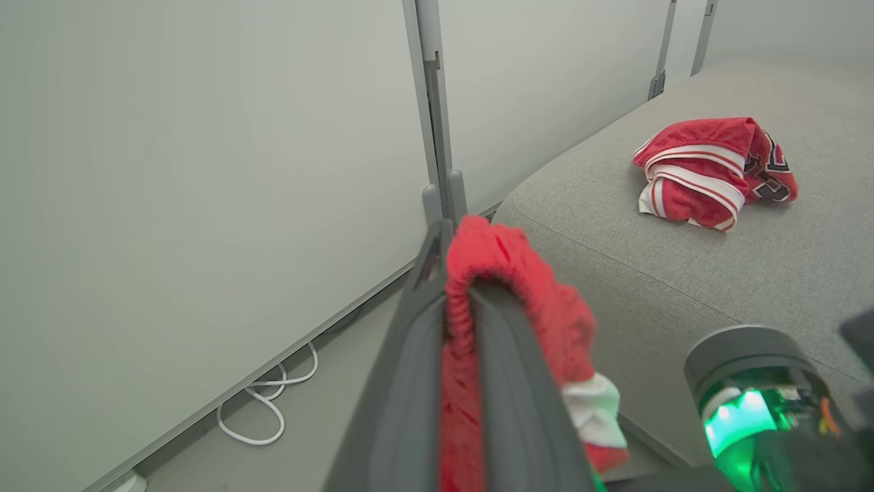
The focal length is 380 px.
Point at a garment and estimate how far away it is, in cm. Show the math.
Position in the image: (711, 161)
Opposite edges: (709, 119), (722, 230)
Span in pixels = sqrt((722 - 709)^2 + (230 - 119)^2) = 112 px
True span: about 12.5 cm
Depth = focal length * true span / span in pixels = 380 * 12.5 / 112 = 42.4 cm
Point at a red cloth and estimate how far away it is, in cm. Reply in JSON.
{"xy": [489, 255], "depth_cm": 8.2}
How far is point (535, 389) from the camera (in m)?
0.059
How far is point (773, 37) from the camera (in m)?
1.102
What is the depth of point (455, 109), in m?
0.772
